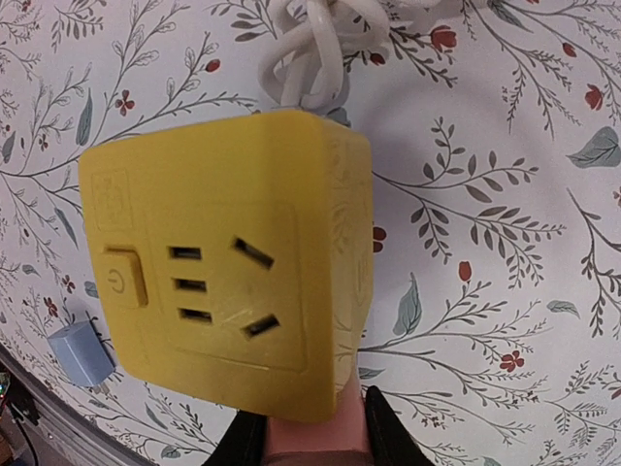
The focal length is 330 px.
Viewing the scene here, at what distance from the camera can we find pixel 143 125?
0.502 ft

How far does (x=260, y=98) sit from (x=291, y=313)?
11.2 centimetres

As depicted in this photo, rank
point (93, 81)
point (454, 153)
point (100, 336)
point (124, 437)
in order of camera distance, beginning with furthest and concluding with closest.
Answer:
point (124, 437) > point (100, 336) > point (93, 81) > point (454, 153)

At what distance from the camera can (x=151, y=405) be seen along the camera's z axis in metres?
0.209

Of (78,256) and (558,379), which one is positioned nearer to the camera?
(558,379)

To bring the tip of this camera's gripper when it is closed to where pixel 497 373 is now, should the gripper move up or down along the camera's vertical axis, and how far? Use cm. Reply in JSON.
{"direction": "down", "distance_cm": 2.3}

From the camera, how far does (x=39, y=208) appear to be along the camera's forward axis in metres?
0.187

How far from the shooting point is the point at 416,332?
0.493ft

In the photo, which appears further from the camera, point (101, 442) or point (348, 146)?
point (101, 442)

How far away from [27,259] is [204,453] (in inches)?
8.48

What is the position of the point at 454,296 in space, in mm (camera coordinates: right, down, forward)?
(66, 30, 142)

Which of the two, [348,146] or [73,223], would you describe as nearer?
[348,146]

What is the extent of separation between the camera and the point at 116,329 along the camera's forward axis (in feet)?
0.226

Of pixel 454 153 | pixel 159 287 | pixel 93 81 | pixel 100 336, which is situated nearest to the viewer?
pixel 159 287

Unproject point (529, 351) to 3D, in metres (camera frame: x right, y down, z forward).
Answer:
(0.114, 0.063, 0.141)

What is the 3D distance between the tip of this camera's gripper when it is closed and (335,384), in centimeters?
4.4

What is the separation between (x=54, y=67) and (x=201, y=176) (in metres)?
0.211

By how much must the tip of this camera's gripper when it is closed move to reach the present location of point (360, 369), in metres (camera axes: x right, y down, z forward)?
(0.024, 0.019, 0.068)

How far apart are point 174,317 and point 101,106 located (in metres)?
0.160

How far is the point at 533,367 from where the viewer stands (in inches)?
5.60

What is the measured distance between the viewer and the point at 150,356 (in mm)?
68

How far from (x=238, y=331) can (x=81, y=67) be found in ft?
0.652

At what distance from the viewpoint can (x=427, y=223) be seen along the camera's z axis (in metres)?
0.137

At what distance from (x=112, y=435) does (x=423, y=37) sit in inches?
15.48

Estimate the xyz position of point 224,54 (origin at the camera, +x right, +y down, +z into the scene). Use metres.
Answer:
(-0.041, -0.082, 0.136)

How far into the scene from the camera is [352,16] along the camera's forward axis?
0.121 metres

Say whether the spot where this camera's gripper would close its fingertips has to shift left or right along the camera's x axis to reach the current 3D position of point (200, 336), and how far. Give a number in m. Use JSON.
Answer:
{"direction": "left", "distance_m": 0.023}
